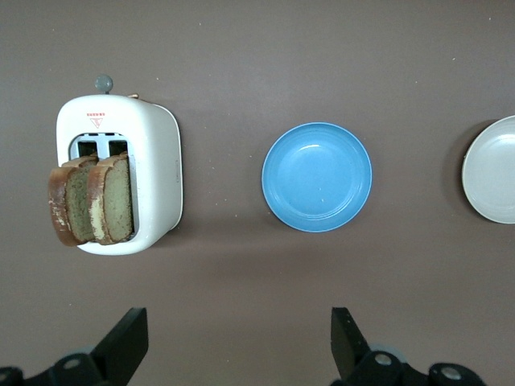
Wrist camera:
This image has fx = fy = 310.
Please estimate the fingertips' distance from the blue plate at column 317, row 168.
0.44 m.
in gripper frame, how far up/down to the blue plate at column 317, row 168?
Up 0.08 m.
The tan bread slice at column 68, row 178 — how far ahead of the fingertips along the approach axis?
0.20 m.
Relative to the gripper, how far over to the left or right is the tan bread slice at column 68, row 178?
Left 0.21 m.
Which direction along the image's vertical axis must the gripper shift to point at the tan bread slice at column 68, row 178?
Up.
